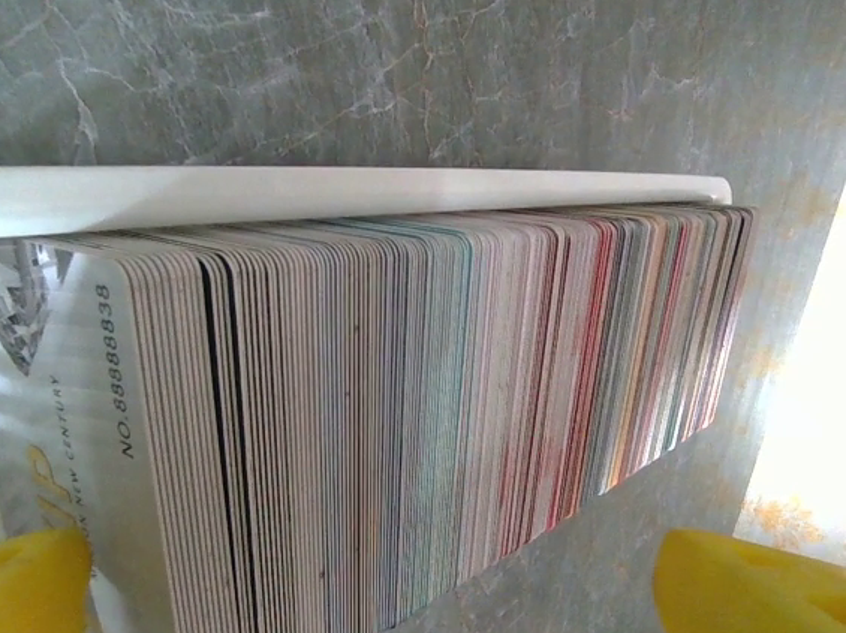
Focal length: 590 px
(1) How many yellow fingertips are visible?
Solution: Two yellow fingertips
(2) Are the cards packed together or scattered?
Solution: They are packed tightly together in a long row.
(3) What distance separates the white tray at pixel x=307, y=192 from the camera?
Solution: 9.7 centimeters
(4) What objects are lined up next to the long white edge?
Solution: Cards
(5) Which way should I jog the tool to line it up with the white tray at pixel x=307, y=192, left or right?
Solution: left
